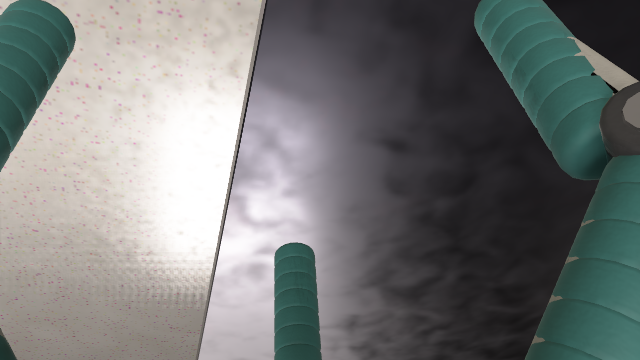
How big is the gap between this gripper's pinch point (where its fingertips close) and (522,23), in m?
0.061

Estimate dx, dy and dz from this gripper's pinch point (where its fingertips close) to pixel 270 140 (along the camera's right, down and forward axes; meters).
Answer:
(-0.041, -0.024, 0.370)

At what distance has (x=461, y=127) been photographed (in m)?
0.503

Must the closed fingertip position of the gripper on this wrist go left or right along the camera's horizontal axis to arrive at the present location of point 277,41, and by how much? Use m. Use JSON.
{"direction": "left", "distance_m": 0.027}

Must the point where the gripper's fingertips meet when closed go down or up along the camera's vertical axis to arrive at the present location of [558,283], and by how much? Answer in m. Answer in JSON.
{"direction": "down", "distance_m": 0.029}

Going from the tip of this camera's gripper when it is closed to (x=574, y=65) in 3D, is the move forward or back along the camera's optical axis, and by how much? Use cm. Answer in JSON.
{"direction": "back", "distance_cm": 4.8}

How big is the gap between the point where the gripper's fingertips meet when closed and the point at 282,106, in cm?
34.6

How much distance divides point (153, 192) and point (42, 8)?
6.246ft

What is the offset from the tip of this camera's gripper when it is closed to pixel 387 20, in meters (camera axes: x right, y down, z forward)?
(0.066, -0.118, 0.283)

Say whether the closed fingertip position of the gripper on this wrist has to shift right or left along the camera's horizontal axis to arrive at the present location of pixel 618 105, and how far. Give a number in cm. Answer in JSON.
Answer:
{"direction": "right", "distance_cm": 5.2}

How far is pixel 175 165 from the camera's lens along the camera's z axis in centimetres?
181.1

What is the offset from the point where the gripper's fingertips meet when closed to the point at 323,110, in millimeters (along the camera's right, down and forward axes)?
(13, -51, 347)

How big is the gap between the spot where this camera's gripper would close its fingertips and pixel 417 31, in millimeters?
326

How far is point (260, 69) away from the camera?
17.25 inches

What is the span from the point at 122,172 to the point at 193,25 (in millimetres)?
685

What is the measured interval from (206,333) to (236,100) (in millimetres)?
983

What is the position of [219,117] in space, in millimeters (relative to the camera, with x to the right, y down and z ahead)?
(-341, -212, 1665)

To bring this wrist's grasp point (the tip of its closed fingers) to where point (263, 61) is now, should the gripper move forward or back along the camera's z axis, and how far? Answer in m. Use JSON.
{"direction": "forward", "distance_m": 0.304}

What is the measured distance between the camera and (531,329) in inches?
33.29

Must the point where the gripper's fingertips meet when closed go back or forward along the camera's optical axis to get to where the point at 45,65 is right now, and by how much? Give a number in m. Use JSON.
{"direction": "back", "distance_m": 0.036}
